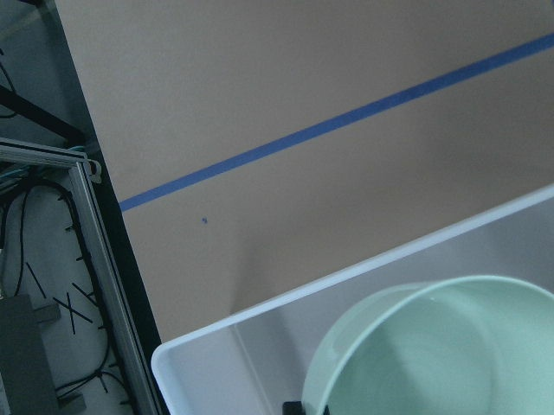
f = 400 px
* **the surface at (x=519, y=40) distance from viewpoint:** 29.6 cm
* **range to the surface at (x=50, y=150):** 114.4 cm
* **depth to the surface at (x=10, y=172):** 122.7 cm
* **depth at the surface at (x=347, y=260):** 32.7 cm
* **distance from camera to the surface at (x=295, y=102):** 33.7 cm
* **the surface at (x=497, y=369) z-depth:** 20.3 cm
